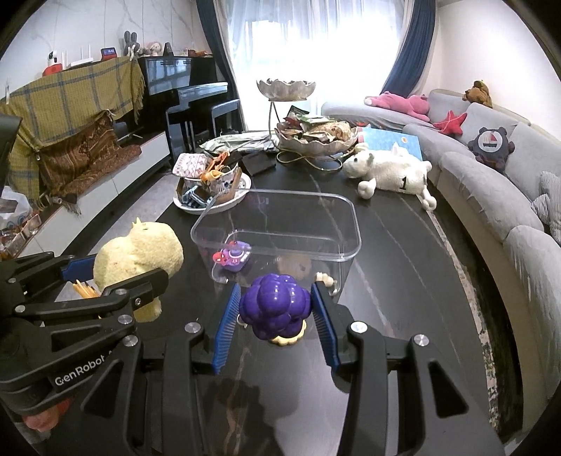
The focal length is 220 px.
the brownish toy at pixel (295,266) depth value: 27.4 centimeters.
the glossy purple grape toy at pixel (275,303) distance to camera: 9.6 centimeters.
the spot at pixel (238,90) depth (from camera): 233.0 centimeters.
sensor-to-spot at pixel (259,262) distance: 28.1 centimeters.
the spot at pixel (203,354) observed depth: 6.3 centimeters.
the spot at pixel (188,145) camera depth: 209.5 centimeters.
the spot at pixel (117,95) distance from lens: 106.5 centimeters.
